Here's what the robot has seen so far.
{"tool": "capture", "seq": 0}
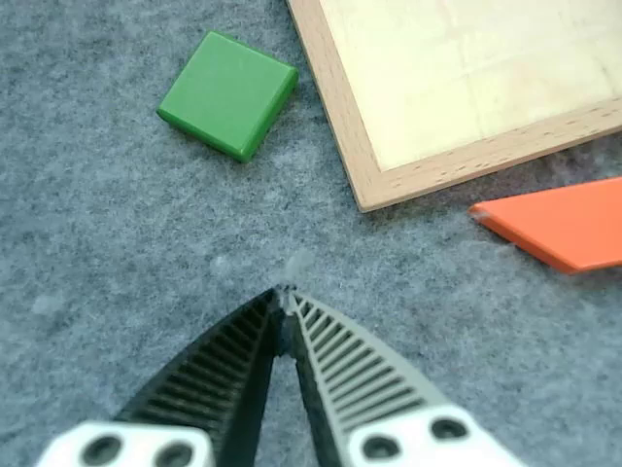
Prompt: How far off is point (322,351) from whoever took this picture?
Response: 0.099 metres.

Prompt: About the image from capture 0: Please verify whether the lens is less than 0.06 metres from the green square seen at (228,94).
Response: Nope.

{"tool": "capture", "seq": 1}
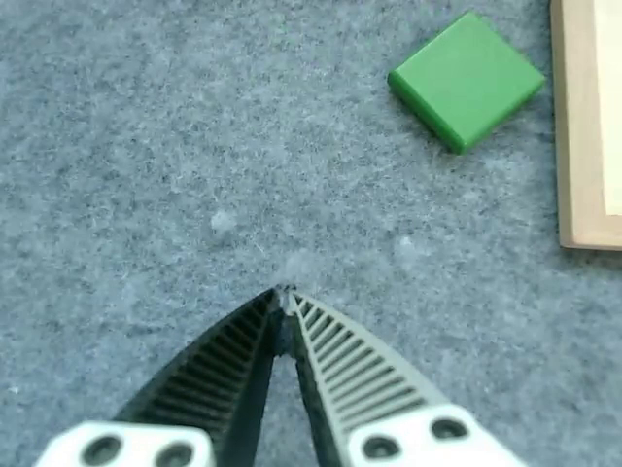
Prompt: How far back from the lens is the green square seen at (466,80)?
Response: 0.139 metres.

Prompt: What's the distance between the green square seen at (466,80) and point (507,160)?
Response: 0.029 metres.

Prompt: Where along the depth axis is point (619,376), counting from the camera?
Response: 0.128 metres.

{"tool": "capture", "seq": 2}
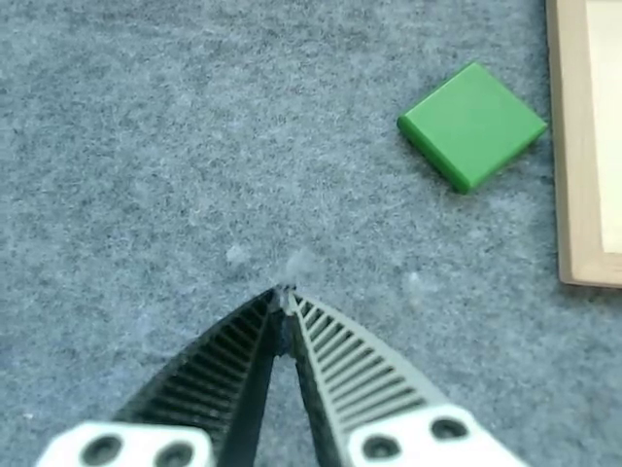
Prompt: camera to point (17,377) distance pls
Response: 0.151 metres.

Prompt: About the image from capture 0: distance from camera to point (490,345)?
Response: 0.132 metres.

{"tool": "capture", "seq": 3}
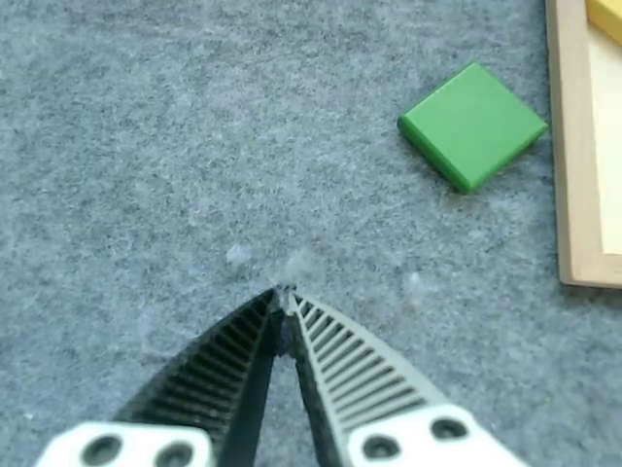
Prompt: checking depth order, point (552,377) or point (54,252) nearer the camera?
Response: Point (552,377).

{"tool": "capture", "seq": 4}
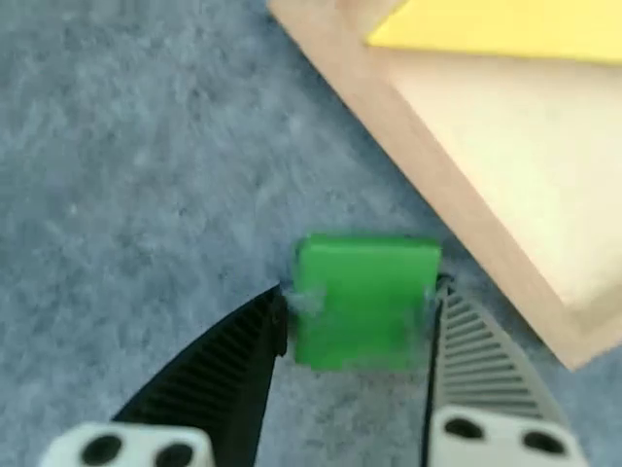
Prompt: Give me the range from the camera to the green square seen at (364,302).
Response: 0.111 metres.

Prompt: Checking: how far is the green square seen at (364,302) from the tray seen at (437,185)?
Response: 0.034 metres.

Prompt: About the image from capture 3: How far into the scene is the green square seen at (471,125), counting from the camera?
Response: 0.147 metres.

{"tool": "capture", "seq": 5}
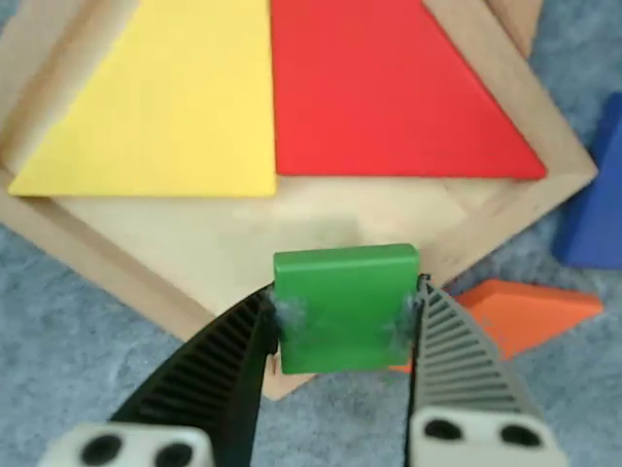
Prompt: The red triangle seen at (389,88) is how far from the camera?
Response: 0.099 metres.

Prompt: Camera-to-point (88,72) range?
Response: 0.098 metres.

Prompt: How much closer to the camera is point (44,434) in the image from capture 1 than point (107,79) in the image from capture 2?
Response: 0.035 metres.

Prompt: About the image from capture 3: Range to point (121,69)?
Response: 0.176 metres.

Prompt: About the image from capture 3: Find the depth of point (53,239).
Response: 0.162 metres.

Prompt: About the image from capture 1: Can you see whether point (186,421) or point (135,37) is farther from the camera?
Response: Point (135,37).

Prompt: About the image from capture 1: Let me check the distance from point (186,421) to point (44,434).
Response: 0.092 metres.

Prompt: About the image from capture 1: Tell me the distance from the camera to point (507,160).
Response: 0.143 metres.

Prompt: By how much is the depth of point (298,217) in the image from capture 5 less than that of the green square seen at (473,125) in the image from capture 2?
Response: 0.023 metres.

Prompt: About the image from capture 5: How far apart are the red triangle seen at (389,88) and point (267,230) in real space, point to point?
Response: 0.051 metres.

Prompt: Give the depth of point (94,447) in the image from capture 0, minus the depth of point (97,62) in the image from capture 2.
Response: -0.106 metres.

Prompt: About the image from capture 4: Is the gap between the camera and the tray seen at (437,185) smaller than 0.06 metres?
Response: Nope.

